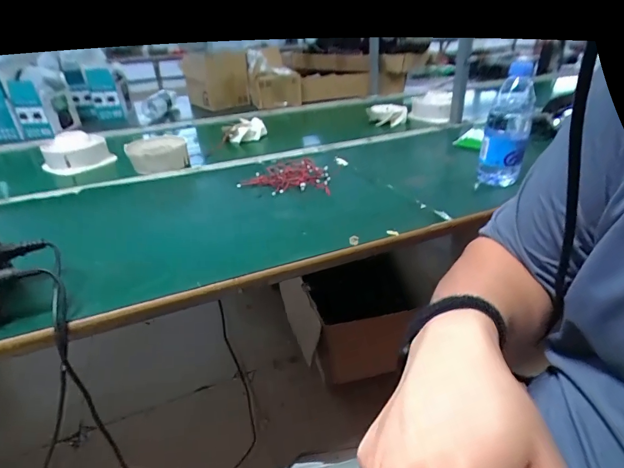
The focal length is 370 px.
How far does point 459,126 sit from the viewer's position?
1.043m

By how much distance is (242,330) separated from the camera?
116.8 centimetres

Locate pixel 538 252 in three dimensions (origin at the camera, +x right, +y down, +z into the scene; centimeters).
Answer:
(19.7, 1.6, 32.0)

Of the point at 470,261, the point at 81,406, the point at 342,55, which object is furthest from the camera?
the point at 342,55

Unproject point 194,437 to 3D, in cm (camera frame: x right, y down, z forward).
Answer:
(-30.5, 52.7, 95.3)

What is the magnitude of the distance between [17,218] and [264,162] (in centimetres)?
49.8

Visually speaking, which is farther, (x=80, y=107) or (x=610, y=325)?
(x=80, y=107)

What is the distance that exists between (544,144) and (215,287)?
2.923ft

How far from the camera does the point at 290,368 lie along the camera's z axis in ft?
4.342

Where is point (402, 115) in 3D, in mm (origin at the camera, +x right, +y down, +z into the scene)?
(280, -367, 1139)

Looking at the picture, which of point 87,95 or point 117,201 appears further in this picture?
point 87,95

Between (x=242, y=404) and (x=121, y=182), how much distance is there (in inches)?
26.26

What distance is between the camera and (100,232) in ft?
2.664

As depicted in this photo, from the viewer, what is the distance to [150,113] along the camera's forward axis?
1.173 metres

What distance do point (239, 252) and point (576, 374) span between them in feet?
2.480

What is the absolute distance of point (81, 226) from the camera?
2.568ft

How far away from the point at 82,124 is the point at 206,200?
65.9 centimetres

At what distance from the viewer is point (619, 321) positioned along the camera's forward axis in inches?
9.73

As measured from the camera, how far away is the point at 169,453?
91.8 centimetres

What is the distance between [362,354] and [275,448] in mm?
351

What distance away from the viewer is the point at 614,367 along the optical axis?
26.6cm

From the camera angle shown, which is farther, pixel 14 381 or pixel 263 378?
pixel 263 378

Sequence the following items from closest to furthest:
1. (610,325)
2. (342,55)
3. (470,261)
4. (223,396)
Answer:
1. (610,325)
2. (470,261)
3. (223,396)
4. (342,55)
